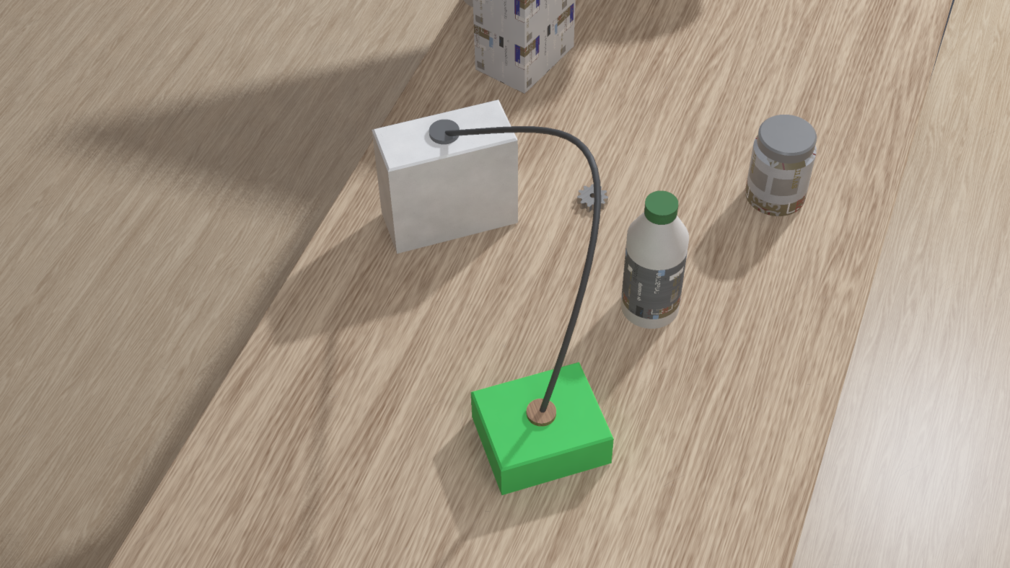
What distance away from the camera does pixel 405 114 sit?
1.537 meters

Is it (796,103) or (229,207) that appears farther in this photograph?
(229,207)

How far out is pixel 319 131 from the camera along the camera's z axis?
7.861 feet

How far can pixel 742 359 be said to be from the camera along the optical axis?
4.348 feet

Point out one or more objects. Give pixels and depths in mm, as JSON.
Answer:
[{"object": "gear", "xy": [588, 198], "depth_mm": 1444}]

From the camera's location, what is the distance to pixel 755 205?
4.703 feet

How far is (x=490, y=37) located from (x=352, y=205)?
0.247m

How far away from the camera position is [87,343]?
2.116 m

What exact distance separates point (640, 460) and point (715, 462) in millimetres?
67

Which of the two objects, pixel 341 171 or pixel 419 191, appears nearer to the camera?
pixel 419 191

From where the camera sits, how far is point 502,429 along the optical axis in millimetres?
1226

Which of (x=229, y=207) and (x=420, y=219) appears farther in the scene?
(x=229, y=207)

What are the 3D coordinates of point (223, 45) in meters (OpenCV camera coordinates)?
(-0.511, -0.434, 2.538)

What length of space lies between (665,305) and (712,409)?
0.109 m

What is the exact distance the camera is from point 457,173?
53.08 inches

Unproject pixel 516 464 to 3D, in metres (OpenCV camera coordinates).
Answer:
(0.010, 0.156, 1.204)

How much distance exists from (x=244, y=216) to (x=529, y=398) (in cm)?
114.1

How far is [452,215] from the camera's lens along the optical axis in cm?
139.2
